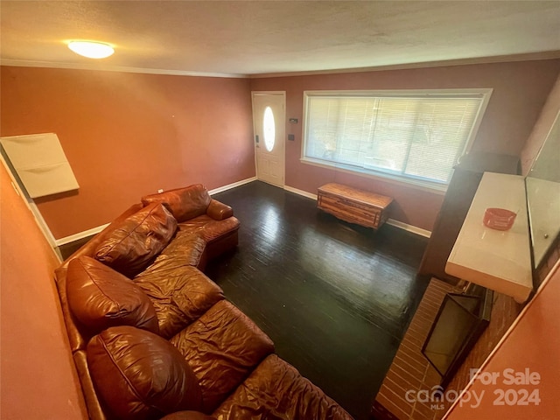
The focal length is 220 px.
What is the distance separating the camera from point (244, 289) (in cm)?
249

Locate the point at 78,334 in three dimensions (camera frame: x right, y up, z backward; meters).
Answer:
(-1.12, -0.69, -1.21)

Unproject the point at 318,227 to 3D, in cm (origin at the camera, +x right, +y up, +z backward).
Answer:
(64, -29, -370)

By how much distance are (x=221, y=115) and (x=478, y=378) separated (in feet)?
16.1

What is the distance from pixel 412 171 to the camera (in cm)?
343

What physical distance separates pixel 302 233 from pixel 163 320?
90.4 inches

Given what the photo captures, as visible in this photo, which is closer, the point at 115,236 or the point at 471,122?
the point at 115,236

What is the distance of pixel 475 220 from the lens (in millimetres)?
1235

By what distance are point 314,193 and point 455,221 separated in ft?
8.82

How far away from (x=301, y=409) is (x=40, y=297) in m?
1.48

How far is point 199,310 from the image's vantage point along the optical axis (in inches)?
69.8

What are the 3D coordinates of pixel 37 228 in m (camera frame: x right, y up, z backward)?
(-2.50, -0.19, -2.26)

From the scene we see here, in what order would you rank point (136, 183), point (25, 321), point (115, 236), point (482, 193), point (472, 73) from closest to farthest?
point (25, 321)
point (482, 193)
point (115, 236)
point (472, 73)
point (136, 183)

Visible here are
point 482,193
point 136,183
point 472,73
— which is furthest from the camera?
point 136,183

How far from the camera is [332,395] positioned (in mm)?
1622

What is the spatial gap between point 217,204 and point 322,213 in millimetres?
1965

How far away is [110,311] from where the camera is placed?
1212mm

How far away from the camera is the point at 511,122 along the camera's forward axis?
2480 millimetres

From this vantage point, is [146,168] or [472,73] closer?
[472,73]

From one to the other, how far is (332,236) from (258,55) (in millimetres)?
2563

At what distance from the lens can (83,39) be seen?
1.61 metres

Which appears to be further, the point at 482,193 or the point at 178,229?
the point at 178,229

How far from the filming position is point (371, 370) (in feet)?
5.82
